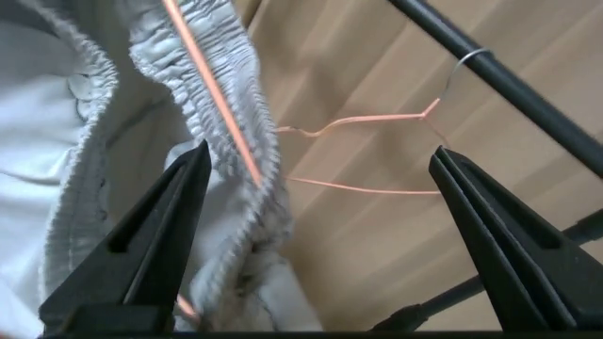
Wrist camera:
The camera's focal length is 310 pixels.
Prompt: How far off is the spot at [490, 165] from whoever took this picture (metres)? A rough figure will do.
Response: 0.47 metres

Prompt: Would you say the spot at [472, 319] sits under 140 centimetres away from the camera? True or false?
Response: true

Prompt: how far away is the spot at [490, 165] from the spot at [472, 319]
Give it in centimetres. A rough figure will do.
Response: 35 centimetres

